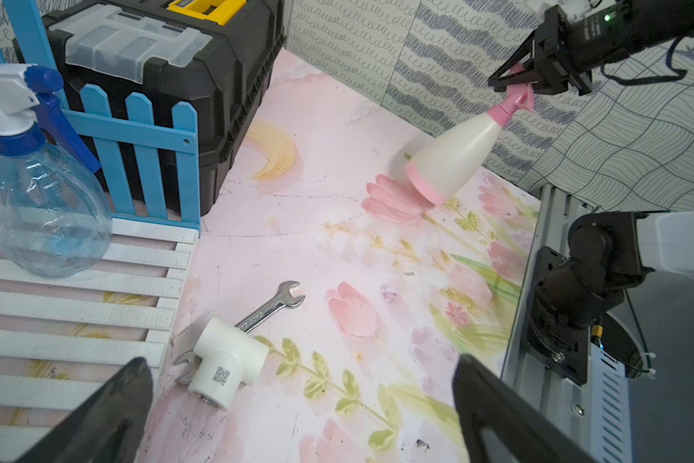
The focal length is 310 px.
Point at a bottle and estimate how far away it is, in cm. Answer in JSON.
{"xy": [47, 210], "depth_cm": 25.6}
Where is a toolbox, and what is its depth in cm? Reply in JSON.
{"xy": [179, 36], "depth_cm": 32.7}
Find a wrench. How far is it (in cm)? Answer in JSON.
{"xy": [285, 299], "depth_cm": 35.4}
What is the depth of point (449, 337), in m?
0.37
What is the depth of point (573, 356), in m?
0.37
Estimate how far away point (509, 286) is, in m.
0.44
